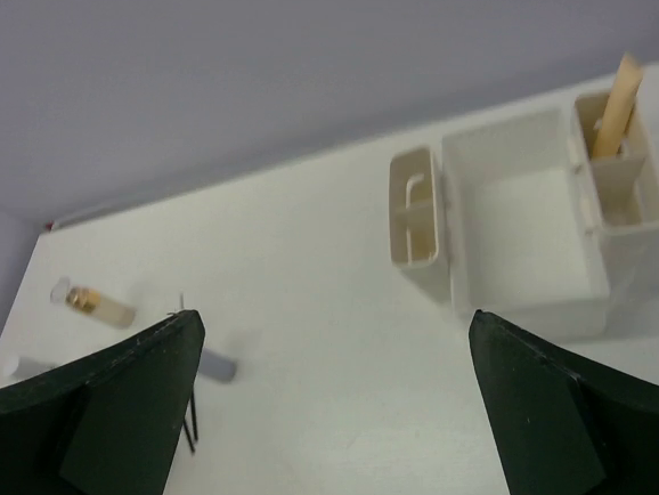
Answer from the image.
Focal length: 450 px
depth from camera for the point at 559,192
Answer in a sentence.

It's about 489 millimetres away.

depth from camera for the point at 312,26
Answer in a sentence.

It's about 529 millimetres away.

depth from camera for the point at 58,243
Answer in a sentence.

It's about 893 millimetres away.

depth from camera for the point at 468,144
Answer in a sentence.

It's about 478 millimetres away.

